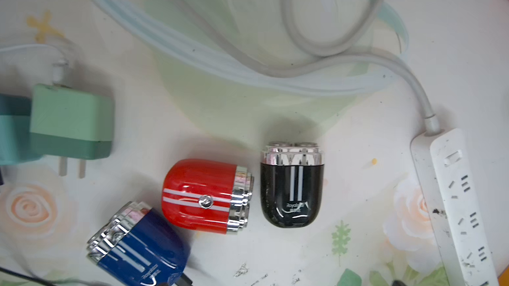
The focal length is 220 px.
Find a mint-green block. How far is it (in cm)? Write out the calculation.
Position in the image: (71, 130)
Opposite edges: (67, 157), (76, 90)
Span in the image = √((76 − 67)² + (157 − 90)²) = 68 px
Real span ≈ 4.5 cm
Distance from the camera = focal length × real span ÷ span in the image = 220 × 4.5 ÷ 68 = 14.6 cm
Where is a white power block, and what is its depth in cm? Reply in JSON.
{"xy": [439, 152], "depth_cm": 21.7}
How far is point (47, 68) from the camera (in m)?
0.170
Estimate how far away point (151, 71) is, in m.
0.183
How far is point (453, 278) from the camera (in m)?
0.262
